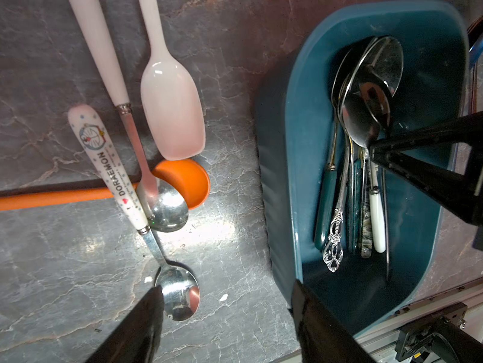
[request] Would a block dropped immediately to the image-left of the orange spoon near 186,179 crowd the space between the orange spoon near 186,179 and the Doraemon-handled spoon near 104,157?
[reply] yes
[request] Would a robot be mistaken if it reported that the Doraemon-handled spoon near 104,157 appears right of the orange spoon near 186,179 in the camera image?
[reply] yes
